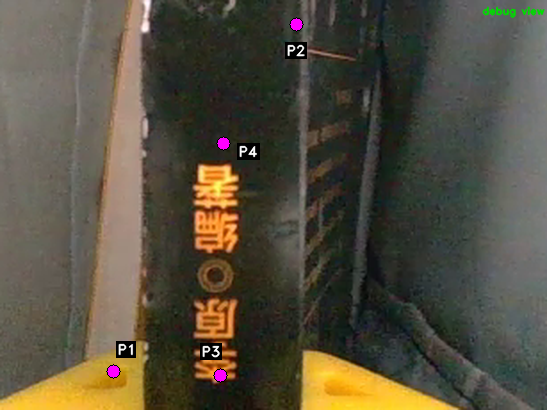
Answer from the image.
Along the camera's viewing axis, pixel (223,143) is 2.1 inches out.
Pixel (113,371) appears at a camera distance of 3.3 inches.
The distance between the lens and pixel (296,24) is 2.1 inches.
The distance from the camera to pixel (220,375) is 2.3 inches.
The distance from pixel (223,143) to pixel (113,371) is 1.6 inches.
